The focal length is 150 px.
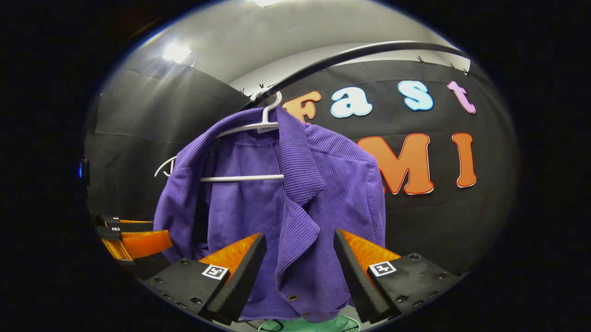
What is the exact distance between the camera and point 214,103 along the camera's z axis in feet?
2.284

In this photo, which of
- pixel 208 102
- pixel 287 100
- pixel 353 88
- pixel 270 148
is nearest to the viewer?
pixel 270 148

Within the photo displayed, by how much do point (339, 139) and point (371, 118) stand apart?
0.576m

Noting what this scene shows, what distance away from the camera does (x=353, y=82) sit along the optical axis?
75.1cm

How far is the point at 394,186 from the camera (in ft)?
1.871

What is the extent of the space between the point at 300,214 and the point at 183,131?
690mm

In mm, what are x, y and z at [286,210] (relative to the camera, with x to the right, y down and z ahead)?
(-14, 63, 196)

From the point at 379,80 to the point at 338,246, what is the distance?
41.71 inches

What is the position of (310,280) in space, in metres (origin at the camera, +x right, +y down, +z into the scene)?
(0.023, 0.204, 0.177)

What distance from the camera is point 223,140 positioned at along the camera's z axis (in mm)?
232

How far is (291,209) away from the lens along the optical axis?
0.616 feet

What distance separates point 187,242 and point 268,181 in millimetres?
185

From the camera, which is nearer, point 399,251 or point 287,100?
point 399,251

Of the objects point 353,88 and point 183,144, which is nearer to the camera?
point 183,144

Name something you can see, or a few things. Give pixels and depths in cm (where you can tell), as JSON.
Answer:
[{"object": "snap buttons", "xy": [292, 298]}, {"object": "jacket", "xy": [277, 207], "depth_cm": 23.1}]

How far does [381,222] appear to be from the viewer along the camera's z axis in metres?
0.197

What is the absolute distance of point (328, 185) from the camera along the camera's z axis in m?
0.223

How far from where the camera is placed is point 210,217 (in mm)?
200
